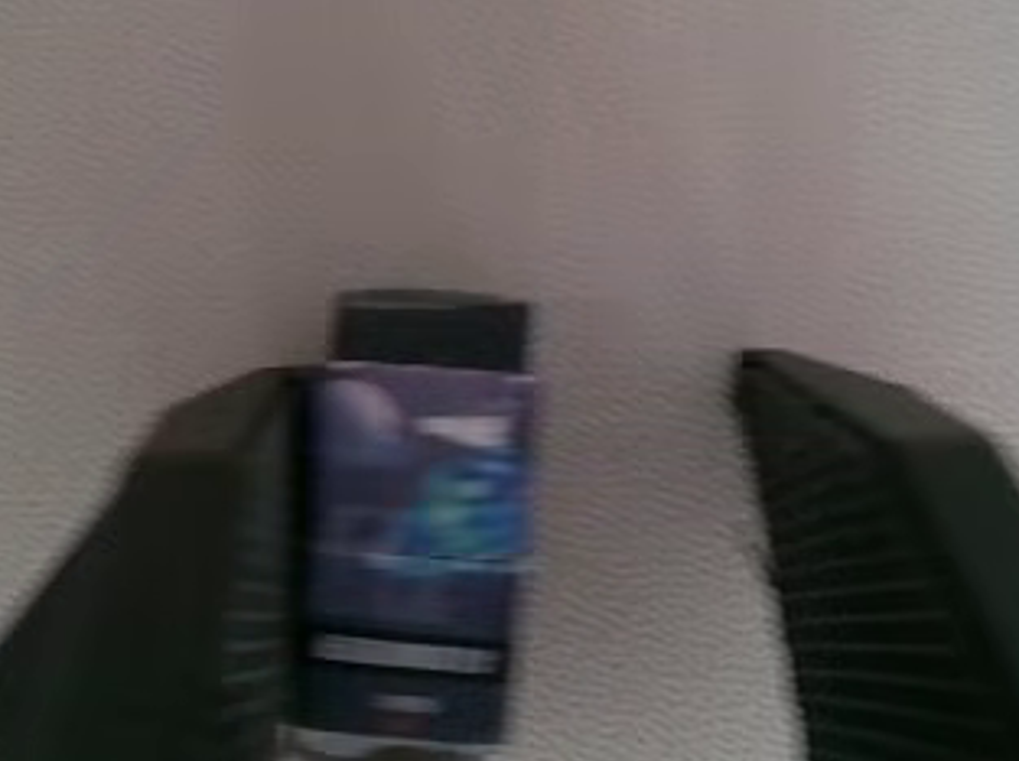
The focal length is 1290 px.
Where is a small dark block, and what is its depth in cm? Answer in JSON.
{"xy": [421, 502], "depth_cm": 9.0}
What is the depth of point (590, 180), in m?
0.102
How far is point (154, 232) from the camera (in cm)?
10.2
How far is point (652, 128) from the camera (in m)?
0.102
